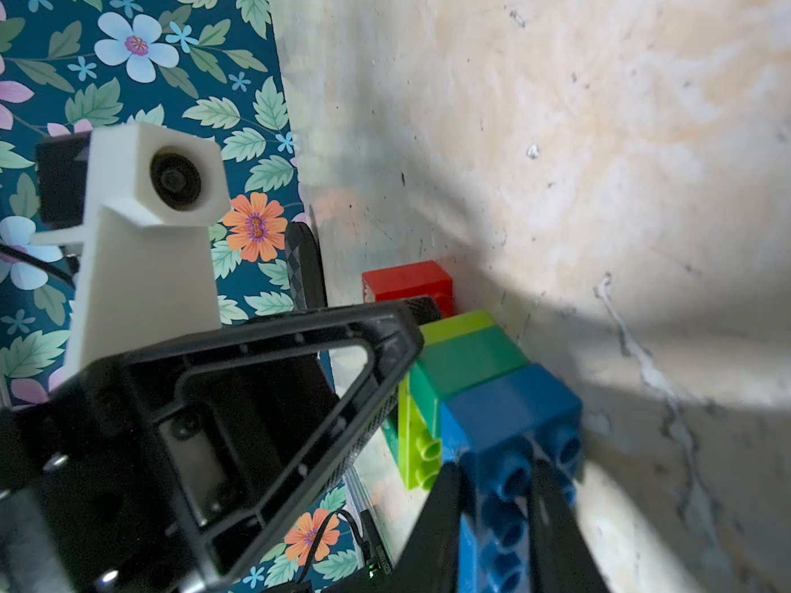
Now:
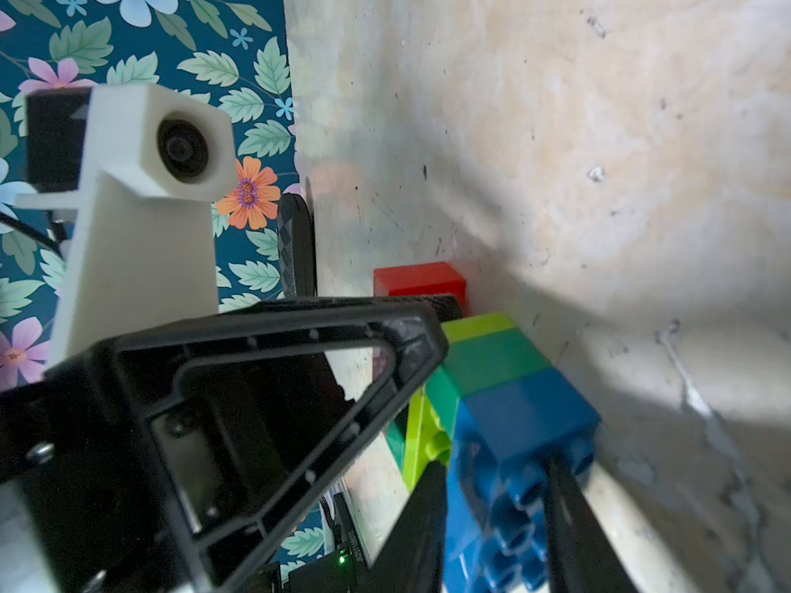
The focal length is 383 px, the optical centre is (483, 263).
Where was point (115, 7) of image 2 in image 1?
[122, 67]
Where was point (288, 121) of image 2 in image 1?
[290, 154]
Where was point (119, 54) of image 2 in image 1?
[129, 110]
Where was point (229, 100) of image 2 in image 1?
[233, 141]
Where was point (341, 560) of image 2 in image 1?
[371, 575]
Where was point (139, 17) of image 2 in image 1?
[144, 73]
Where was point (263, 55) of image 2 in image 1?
[262, 95]
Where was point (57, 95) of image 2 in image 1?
[60, 142]
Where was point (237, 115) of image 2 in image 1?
[241, 154]
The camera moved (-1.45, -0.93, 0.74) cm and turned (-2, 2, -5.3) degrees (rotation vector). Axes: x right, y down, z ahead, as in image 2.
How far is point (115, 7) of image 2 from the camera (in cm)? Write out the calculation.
Match in image 1: (122, 67)
Lens distortion: small, but non-square pixels can throw off triangulation
Depth by eye ≈ 50.7 cm
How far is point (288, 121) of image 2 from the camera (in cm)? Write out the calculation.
Match in image 1: (290, 154)
Lens distortion: small, but non-square pixels can throw off triangulation
Depth by eye ≈ 62.5 cm
